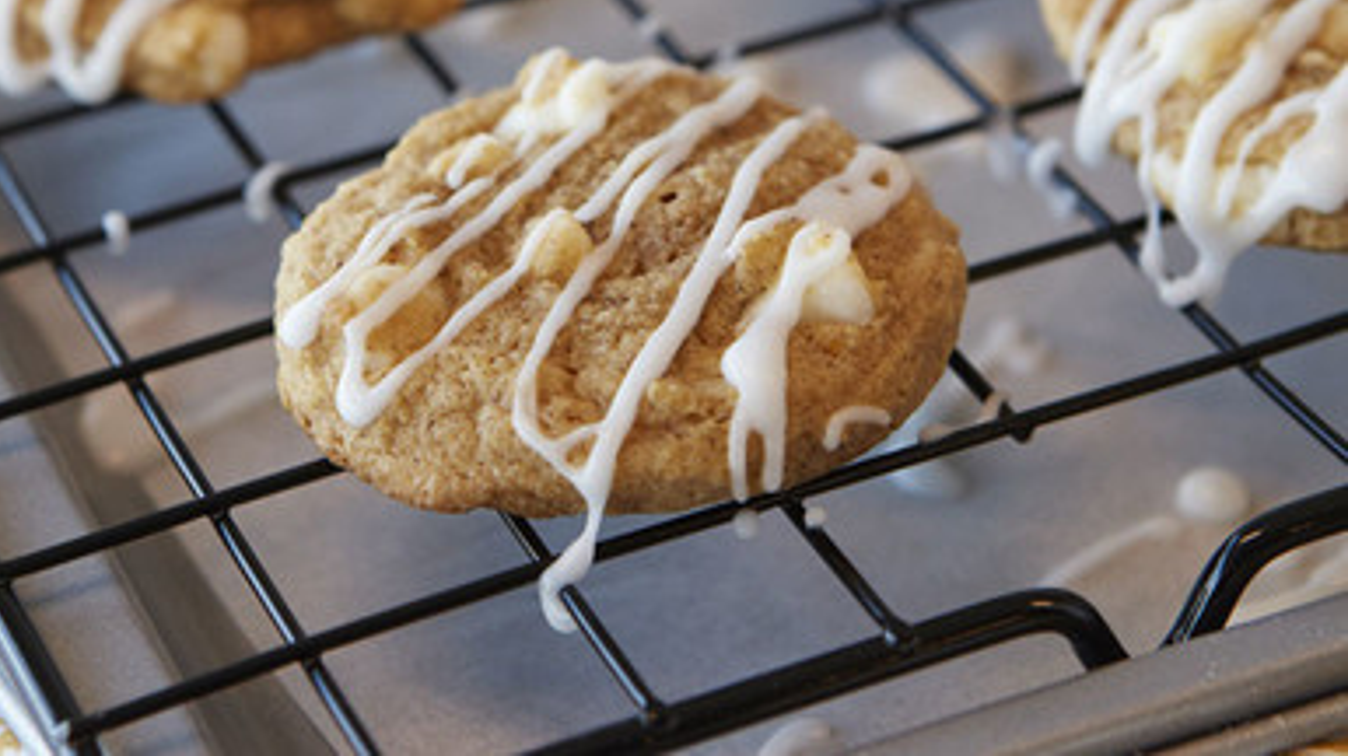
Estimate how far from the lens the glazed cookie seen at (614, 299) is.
Approximately 40 cm.
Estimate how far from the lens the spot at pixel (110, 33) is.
Approximately 45 cm.
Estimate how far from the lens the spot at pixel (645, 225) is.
Approximately 40 cm.
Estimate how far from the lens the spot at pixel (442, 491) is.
Approximately 39 cm.
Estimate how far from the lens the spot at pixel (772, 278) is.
Approximately 40 cm.
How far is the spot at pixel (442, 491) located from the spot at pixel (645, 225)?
About 3 cm, straight-line.
